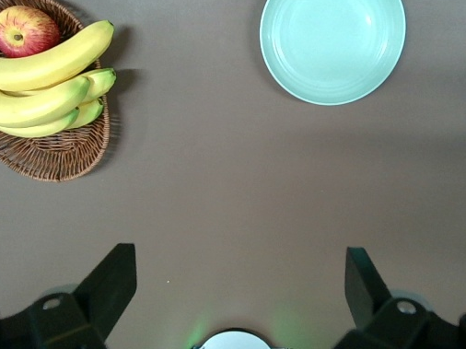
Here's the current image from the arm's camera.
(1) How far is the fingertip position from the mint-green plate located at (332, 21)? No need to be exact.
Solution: About 41 centimetres from the mint-green plate located at (332, 21).
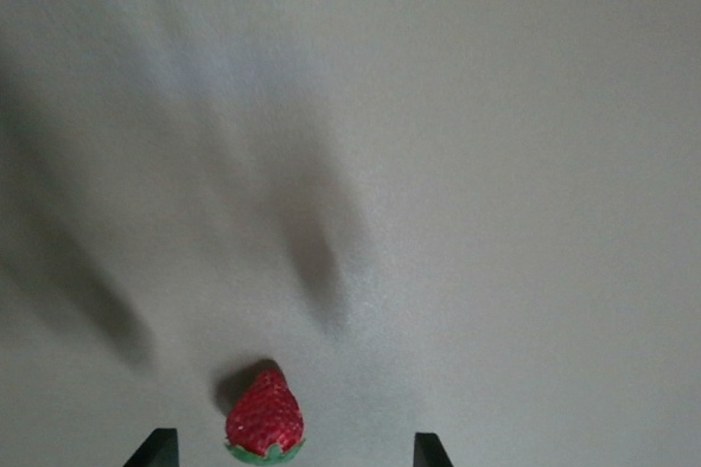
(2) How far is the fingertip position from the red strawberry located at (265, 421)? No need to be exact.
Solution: About 2 centimetres from the red strawberry located at (265, 421).
